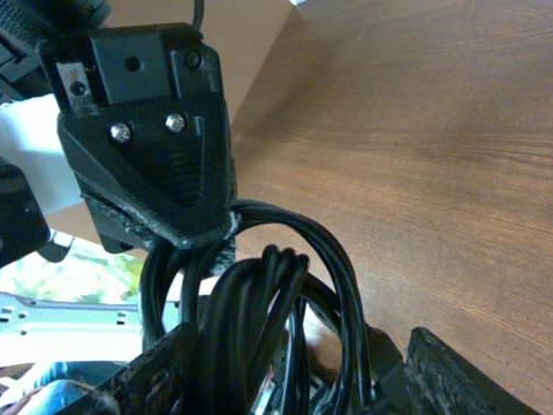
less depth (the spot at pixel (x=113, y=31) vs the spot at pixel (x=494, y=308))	The spot at pixel (x=113, y=31).
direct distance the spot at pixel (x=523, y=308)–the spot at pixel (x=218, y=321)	13.9 in.
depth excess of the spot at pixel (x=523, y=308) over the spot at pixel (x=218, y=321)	9.4 in.
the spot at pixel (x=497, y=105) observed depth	17.6 in.
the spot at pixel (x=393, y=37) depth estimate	26.0 in.
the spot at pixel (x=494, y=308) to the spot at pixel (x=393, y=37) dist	20.1 in.
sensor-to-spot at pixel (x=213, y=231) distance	4.7 in.
